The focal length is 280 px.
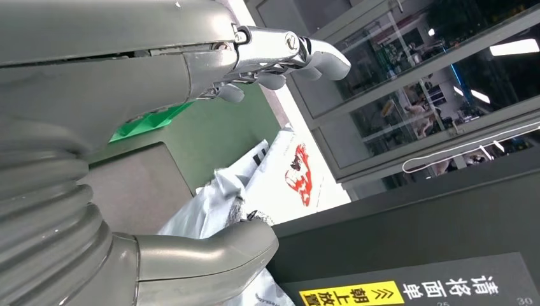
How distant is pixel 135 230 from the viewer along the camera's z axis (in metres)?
0.272
